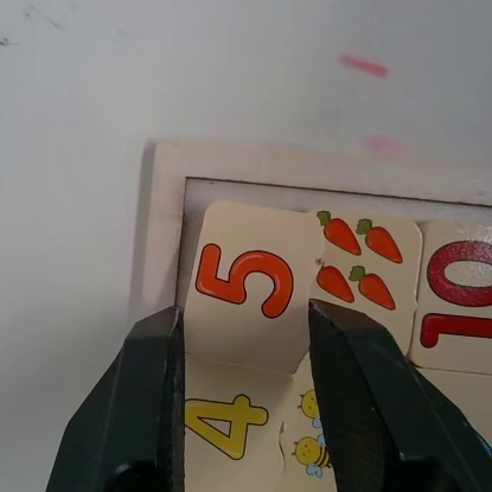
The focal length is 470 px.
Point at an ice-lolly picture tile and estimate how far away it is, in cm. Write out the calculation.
Position in the image: (479, 269)
Edge pixels: (467, 372), (481, 225)
Span in pixels = sqrt((481 - 467)^2 + (372 - 225)^2) = 148 px
Real span ≈ 3.5 cm
Distance from the camera = focal length * real span / span in pixels = 470 * 3.5 / 148 = 11.1 cm
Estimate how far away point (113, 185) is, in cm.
11.3
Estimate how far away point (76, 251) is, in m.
0.114
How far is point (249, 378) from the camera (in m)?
0.112
